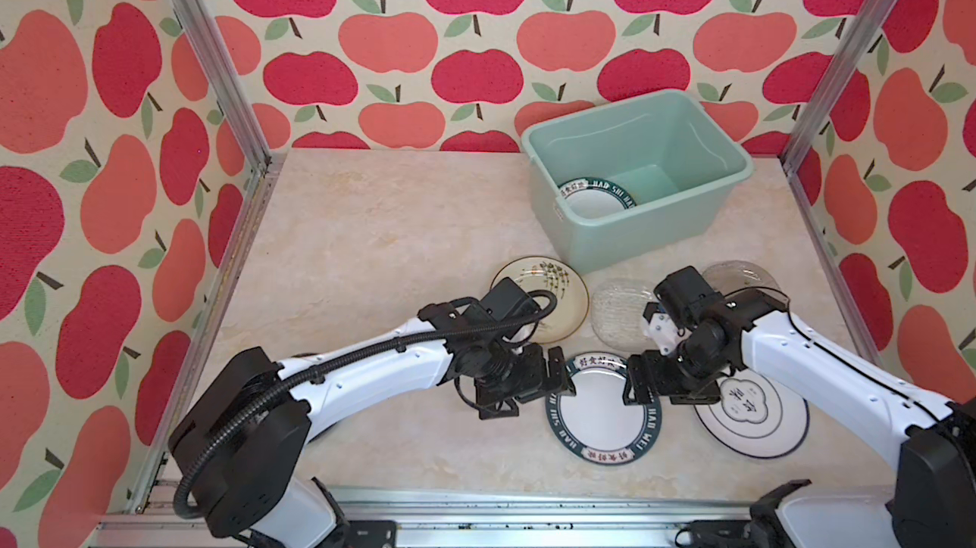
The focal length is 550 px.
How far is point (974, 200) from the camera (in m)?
0.785
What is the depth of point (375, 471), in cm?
82.5
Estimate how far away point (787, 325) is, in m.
0.582
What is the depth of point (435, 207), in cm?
115.0
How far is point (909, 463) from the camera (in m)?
0.430
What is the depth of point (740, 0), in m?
0.998
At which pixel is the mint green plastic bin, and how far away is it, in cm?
(635, 179), 115.4 cm
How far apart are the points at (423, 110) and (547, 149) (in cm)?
29.4
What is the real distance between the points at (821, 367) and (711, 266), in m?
0.525
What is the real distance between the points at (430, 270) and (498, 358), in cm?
39.4
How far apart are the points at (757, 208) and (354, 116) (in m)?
0.874
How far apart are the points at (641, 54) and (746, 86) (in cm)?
24.2
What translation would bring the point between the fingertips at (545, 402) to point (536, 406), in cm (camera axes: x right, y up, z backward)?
-0.8, -3.3, -7.7
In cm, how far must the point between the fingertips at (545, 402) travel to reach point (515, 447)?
9.9
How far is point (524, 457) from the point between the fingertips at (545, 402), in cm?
9.9
